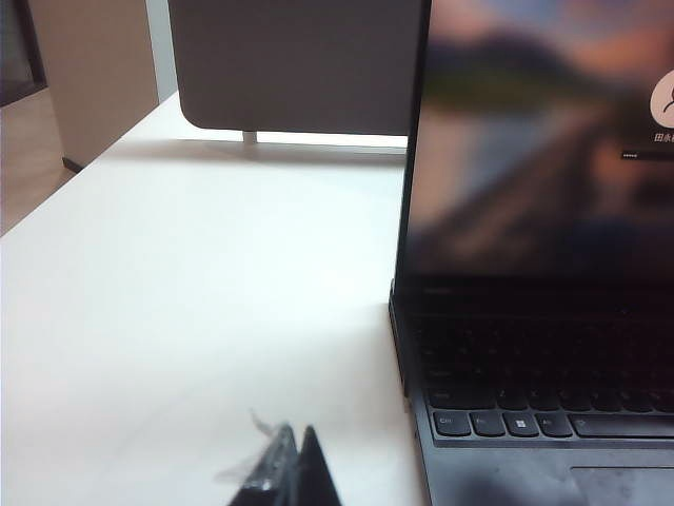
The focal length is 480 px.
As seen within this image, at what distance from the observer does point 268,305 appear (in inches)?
15.48

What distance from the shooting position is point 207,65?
2.274 ft

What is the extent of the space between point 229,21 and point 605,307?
58.5cm

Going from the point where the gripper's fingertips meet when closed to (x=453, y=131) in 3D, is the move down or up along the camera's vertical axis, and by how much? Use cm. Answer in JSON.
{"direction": "up", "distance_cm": 12.2}

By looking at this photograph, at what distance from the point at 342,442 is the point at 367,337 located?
0.097 m

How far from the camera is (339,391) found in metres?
0.313

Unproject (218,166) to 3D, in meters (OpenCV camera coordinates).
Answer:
(-0.181, -0.125, 0.677)

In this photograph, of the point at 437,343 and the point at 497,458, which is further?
the point at 437,343

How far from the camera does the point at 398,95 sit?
0.719 meters

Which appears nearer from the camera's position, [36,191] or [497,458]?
[497,458]

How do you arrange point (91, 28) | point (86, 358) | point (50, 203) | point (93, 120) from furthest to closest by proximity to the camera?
1. point (93, 120)
2. point (91, 28)
3. point (50, 203)
4. point (86, 358)

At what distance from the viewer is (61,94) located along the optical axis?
2.674m

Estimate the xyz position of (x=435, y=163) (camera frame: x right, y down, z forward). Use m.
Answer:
(0.062, -0.063, 0.334)

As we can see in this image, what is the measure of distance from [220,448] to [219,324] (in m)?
0.116

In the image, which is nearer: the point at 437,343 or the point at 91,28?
the point at 437,343

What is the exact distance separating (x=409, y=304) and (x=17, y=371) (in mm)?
273

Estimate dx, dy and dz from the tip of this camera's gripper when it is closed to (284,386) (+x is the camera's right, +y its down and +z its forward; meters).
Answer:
(-0.031, 0.049, 0.220)

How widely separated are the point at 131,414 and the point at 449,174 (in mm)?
258

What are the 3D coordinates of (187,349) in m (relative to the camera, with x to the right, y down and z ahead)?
(-0.113, 0.068, 0.342)

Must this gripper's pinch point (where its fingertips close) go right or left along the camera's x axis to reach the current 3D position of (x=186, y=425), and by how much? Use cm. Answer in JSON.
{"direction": "left", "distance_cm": 8.5}

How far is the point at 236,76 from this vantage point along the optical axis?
701mm

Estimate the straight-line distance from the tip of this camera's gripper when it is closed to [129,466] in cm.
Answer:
20.7

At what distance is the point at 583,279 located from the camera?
14.81 inches

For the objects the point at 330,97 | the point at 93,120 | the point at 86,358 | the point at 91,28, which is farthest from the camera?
the point at 93,120

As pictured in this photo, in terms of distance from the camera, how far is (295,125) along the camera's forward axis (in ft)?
2.441

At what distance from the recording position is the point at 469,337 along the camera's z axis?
13.26 inches

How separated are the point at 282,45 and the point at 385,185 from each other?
24.9 cm
